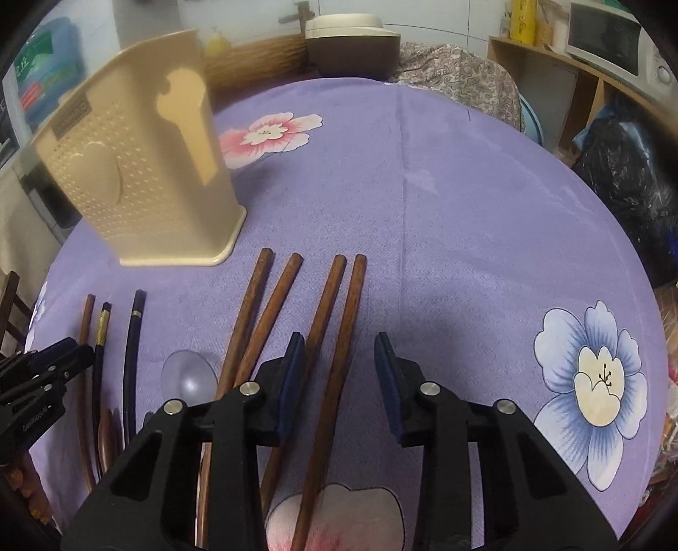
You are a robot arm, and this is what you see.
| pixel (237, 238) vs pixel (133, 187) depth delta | 2.9 in. |
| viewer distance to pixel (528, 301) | 5.3 in. |
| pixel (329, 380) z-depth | 4.8 in. |
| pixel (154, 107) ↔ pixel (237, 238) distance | 4.6 in. |
